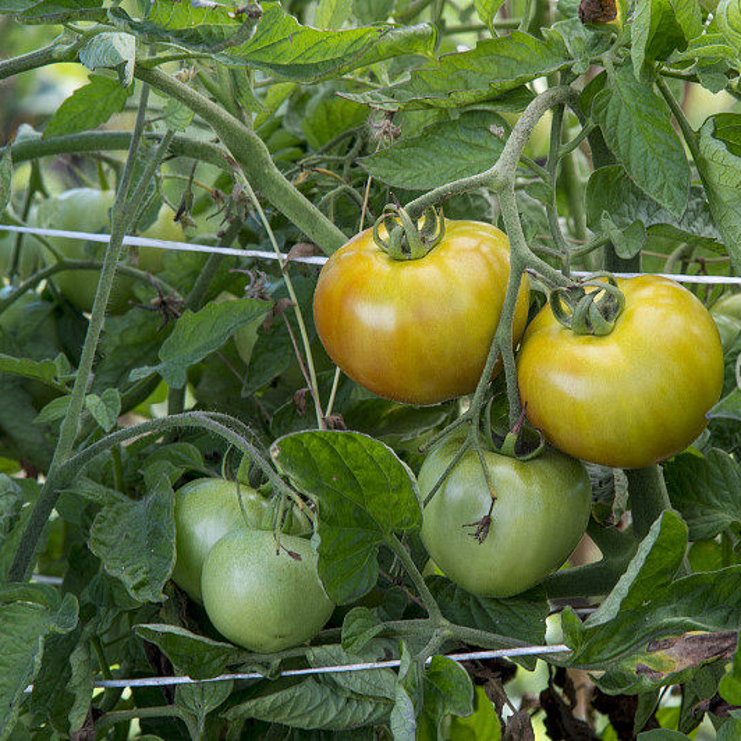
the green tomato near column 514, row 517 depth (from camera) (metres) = 0.560
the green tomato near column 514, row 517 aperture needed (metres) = 0.064
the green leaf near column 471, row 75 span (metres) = 0.085
